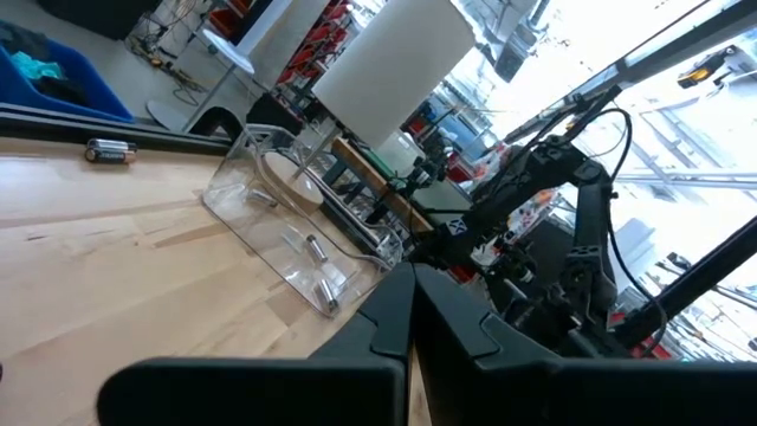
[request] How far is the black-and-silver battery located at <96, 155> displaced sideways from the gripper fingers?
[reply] About 29 cm left.
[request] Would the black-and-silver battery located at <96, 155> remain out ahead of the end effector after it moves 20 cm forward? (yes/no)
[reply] Yes.
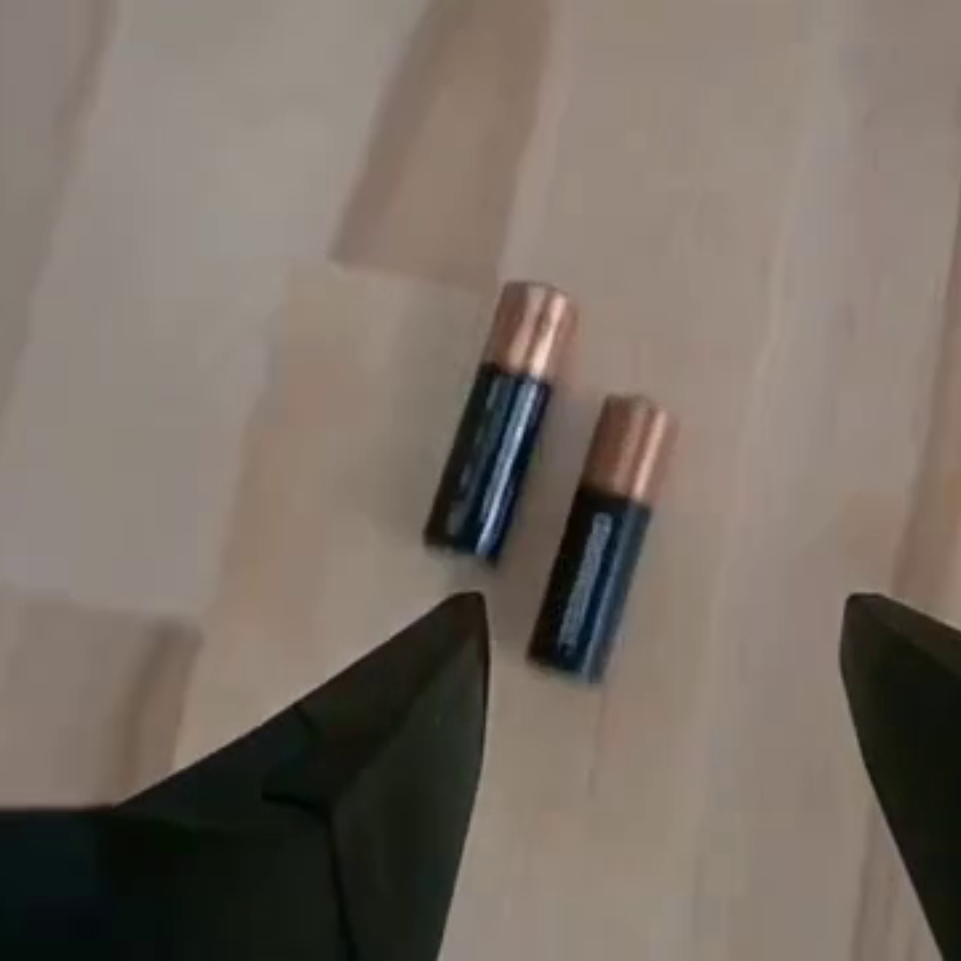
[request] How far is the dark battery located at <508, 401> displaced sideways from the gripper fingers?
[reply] About 3 cm left.
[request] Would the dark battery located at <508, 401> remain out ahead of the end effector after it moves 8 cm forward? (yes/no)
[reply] No.
